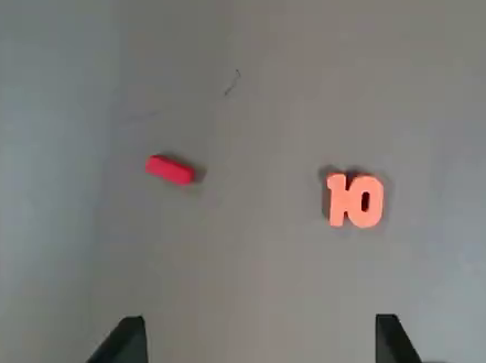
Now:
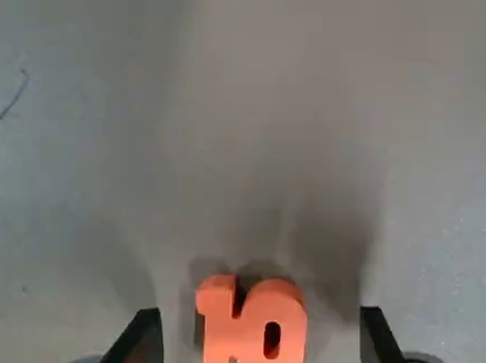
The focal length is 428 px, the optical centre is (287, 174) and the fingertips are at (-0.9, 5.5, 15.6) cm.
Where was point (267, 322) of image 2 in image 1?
[363, 192]
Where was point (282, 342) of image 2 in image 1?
[371, 202]
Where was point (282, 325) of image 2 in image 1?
[371, 193]
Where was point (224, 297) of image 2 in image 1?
[341, 179]
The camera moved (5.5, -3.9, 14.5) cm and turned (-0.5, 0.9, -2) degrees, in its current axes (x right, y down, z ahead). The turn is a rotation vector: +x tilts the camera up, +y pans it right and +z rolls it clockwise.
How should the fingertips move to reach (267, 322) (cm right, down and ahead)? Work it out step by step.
Same point in image 1: (363, 192)
Lens distortion: small
With the camera's turn undone = (363, 192) rotated by (0.5, -0.9, 2) degrees = (355, 191)
Disparity in y = 191 − 322 = -131 px
Pixels from centre = 191 − 174 = 17 px
Depth = (focal length × move down − pixels from centre × move ahead) ÷ disparity = (428 × (-3.9) − 17 × 14.5) ÷ (-131) = (-1669.2 − 246.5) ÷ (-131) = -1915.7 ÷ (-131) = 14.6 cm
Right of the camera = (x − centre x) × depth ÷ focal length = (267 − 287) × 14.6 ÷ 428 = -0.7 cm
Down from the camera = (y − centre y) × depth ÷ focal length = (322 − 174) × 14.6 ÷ 428 = 5.0 cm
Offset = (right, down, depth) − fingertips = (-0.7, 5.0, 14.6) − (-0.9, 5.5, 15.6) = (0.2, -0.5, -1.0) cm
If I closed now, would that point be between the fingertips? yes
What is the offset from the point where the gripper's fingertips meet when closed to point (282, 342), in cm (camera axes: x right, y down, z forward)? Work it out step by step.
Same point in image 1: (371, 202)
Lens distortion: small
With the camera's turn undone = (371, 202) rotated by (0.5, -0.9, 2) degrees = (363, 201)
Disparity in y = 201 − 342 = -141 px
Pixels from centre = 201 − 174 = 27 px
Depth = (focal length × move down − pixels from centre × move ahead) ÷ disparity = (428 × (-3.9) − 27 × 14.5) ÷ (-141) = (-1669.2 − 391.5) ÷ (-141) = -2060.7 ÷ (-141) = 14.6 cm
Right of the camera = (x − centre x) × depth ÷ focal length = (282 − 287) × 14.6 ÷ 428 = -0.2 cm
Down from the camera = (y − centre y) × depth ÷ focal length = (342 − 174) × 14.6 ÷ 428 = 5.7 cm
Offset = (right, down, depth) − fingertips = (-0.2, 5.7, 14.6) − (-0.9, 5.5, 15.6) = (0.7, 0.2, -1.0) cm
If I closed now, would that point be between the fingertips? yes
